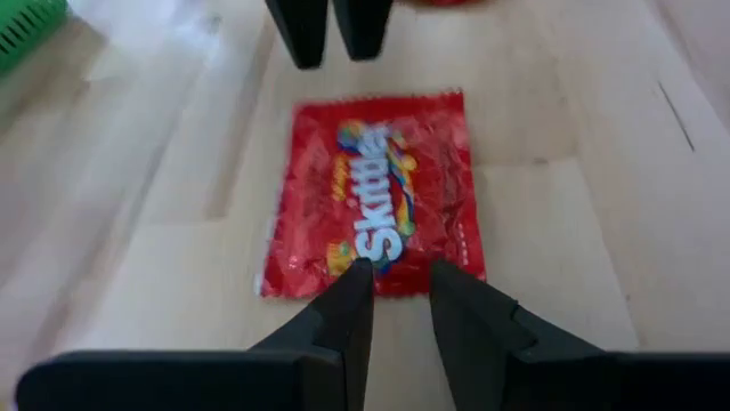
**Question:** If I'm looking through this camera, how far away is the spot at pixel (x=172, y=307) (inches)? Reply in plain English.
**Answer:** From the lens, the spot at pixel (x=172, y=307) is about 5.1 inches away.

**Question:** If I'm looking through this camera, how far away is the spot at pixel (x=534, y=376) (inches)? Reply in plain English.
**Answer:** From the lens, the spot at pixel (x=534, y=376) is about 2.0 inches away.

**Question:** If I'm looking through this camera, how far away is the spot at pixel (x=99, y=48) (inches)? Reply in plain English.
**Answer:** From the lens, the spot at pixel (x=99, y=48) is about 9.8 inches away.

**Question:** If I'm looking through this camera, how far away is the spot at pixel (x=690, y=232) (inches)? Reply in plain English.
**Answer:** From the lens, the spot at pixel (x=690, y=232) is about 4.1 inches away.

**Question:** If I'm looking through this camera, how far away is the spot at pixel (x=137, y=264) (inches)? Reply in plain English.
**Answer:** From the lens, the spot at pixel (x=137, y=264) is about 5.6 inches away.

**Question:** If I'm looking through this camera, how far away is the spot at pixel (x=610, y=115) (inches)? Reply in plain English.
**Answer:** From the lens, the spot at pixel (x=610, y=115) is about 5.2 inches away.

